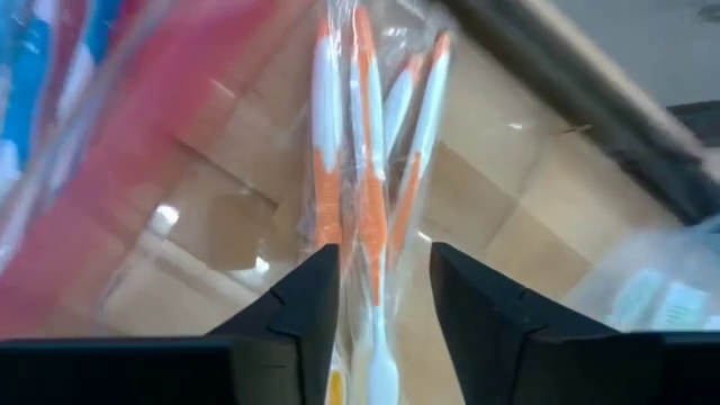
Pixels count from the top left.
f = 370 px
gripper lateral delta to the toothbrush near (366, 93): left 7 millimeters
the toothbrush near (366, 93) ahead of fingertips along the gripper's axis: 76 millimeters
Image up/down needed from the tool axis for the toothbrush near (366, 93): up
